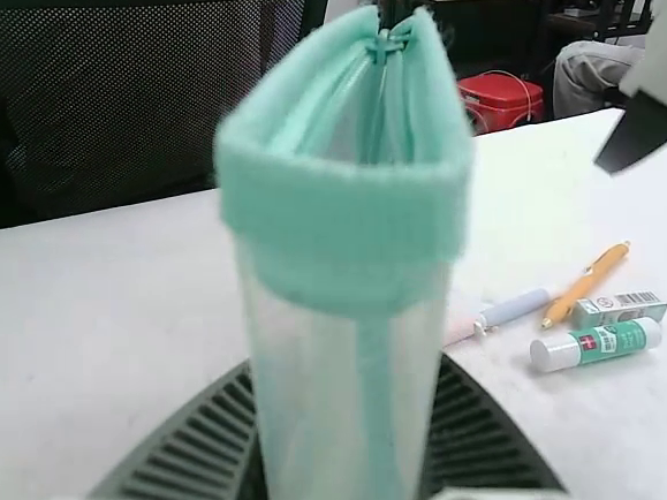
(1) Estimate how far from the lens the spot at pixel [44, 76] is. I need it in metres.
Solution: Depth: 0.518 metres.
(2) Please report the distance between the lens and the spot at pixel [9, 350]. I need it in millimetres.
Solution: Roughly 322 millimetres.
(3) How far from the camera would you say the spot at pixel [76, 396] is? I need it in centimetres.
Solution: 29.4 centimetres.
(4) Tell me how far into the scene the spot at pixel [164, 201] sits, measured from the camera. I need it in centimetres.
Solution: It's 48.0 centimetres away.
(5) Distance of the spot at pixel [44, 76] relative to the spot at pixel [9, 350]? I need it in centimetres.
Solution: Roughly 31.8 centimetres.
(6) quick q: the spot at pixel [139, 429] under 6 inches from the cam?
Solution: No
